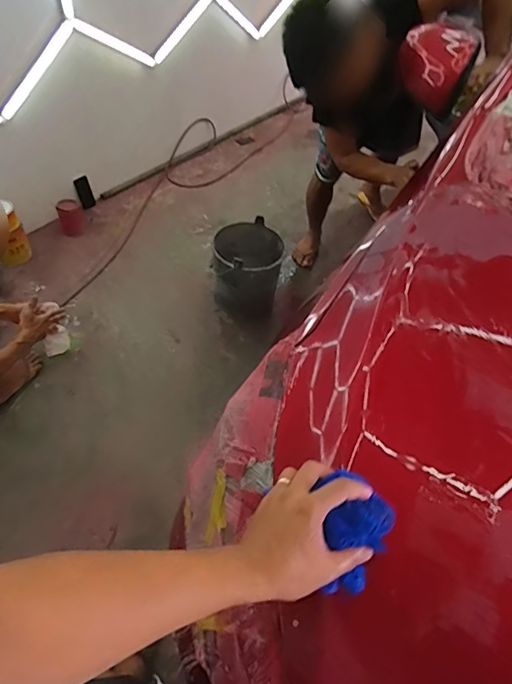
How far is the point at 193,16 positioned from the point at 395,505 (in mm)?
2624

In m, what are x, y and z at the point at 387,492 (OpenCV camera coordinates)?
(0.162, 0.185, 0.552)

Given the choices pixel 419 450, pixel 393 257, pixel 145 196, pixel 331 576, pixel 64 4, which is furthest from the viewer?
pixel 145 196

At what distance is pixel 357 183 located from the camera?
2.732m

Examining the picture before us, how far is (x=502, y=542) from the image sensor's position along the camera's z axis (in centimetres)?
50.2

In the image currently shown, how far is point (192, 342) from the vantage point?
1.884 meters

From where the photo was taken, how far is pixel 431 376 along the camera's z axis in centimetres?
61.4

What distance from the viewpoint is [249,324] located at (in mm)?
1927

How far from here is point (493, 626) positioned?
1.536 feet

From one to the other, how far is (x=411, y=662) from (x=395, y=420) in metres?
0.268

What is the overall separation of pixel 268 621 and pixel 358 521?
196 millimetres

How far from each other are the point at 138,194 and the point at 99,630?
7.864 ft

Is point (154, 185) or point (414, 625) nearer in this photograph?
point (414, 625)

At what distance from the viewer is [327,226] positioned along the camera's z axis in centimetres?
264.7

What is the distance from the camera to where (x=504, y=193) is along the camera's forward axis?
2.638 ft

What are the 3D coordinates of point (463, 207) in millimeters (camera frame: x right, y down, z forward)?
(351, -226, 756)

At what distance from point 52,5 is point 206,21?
91.8 cm

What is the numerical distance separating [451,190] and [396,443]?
1.526 ft

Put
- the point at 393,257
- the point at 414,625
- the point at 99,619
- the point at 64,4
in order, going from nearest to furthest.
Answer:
the point at 99,619 < the point at 414,625 < the point at 393,257 < the point at 64,4

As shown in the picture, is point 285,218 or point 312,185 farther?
point 285,218

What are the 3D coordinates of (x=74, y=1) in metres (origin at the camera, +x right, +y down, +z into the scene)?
(-0.740, -1.382, 1.822)

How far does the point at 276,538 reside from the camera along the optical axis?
1.448 feet

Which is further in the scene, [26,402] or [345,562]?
[26,402]
